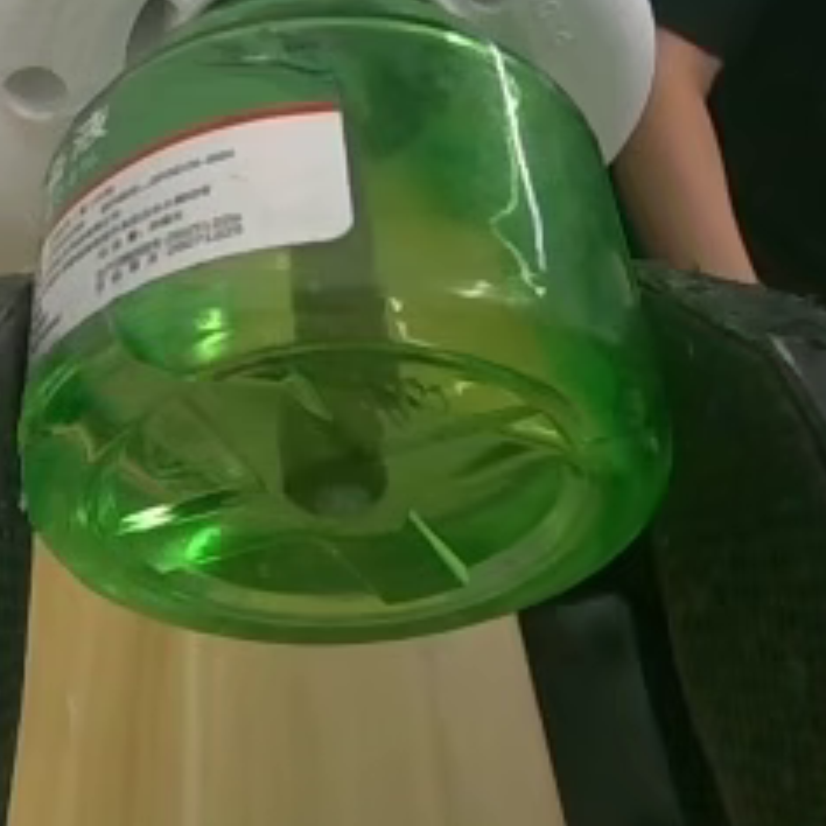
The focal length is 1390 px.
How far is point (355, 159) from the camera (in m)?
0.082
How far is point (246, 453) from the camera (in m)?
0.085
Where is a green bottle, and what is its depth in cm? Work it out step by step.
Pixel: (341, 379)
Edge pixels: (36, 304), (635, 304)
Span in pixels = 635 - 36 = 599 px
True span ≈ 3.7 cm
Depth = focal length * true span / span in pixels = 1390 * 3.7 / 599 = 8.6 cm
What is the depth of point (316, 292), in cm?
7.6
